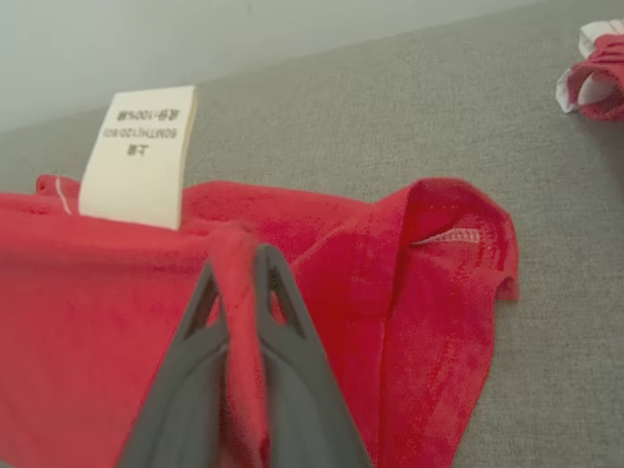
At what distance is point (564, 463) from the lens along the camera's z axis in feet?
0.55

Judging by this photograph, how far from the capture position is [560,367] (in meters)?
0.19

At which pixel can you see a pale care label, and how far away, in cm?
(138,159), 11.9 cm

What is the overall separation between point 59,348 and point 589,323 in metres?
0.18

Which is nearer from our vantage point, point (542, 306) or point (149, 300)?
point (149, 300)

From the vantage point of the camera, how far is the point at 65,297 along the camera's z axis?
12.7cm

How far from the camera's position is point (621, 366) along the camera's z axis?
183mm

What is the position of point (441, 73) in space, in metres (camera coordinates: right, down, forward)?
(0.084, -0.105, 0.339)

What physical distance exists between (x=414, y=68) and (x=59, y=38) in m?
0.47

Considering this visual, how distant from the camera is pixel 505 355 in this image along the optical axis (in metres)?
0.20

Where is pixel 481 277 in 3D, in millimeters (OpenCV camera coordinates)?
(68, 18, 209)

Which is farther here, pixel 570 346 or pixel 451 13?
pixel 451 13

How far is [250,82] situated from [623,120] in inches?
10.85

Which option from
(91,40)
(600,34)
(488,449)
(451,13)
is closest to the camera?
(488,449)

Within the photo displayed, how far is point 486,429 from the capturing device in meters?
0.18

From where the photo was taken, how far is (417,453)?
0.18m

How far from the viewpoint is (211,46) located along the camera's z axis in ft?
1.88

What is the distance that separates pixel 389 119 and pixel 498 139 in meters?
0.07
